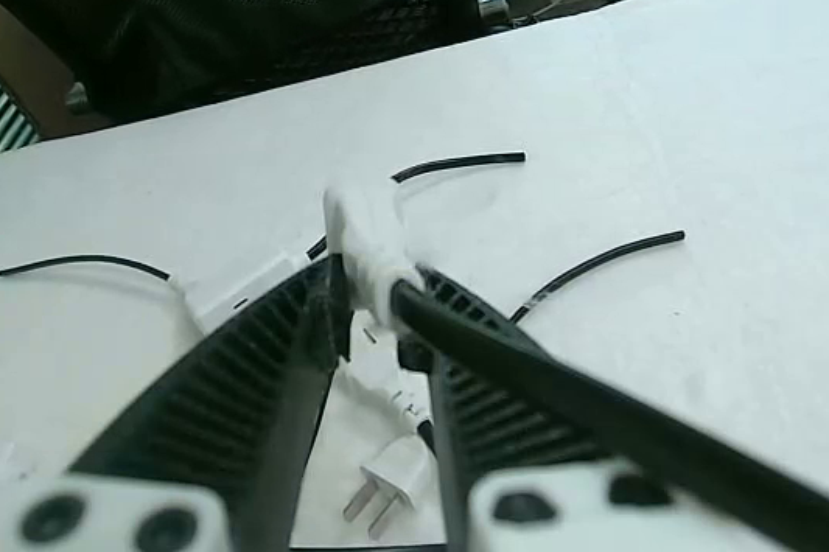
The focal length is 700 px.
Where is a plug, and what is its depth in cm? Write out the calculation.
Location: (398, 473)
Endpoints: (367, 461), (406, 506)
Apparent span = √((406 − 367)² + (506 − 461)²) = 60 px
Real span ≈ 2.0 cm
Depth = focal length × real span / apparent span = 700 × 2.0 / 60 = 23.3 cm
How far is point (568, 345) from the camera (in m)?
0.272
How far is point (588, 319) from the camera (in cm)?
27.8
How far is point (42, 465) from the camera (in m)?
0.291
